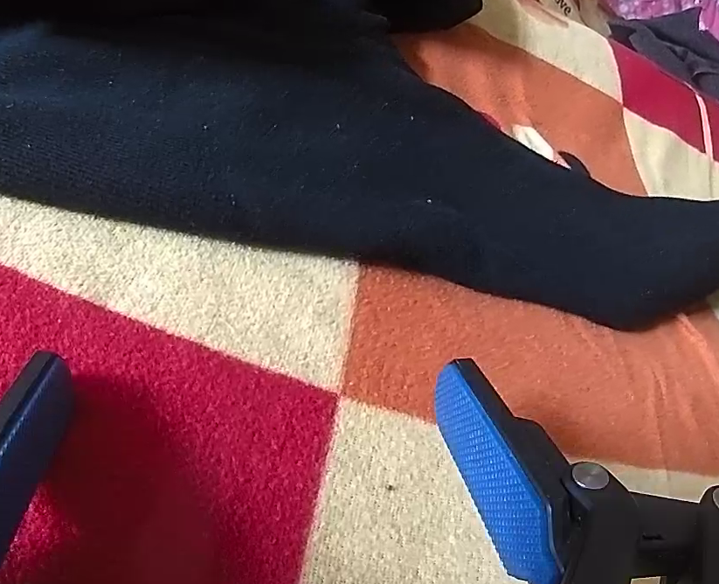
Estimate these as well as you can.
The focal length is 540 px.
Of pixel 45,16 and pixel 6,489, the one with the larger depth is pixel 45,16.
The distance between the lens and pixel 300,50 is 235 mm.
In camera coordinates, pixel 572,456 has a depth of 162 mm.
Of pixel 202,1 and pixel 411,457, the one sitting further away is pixel 202,1.
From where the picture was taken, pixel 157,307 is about 136 mm away.
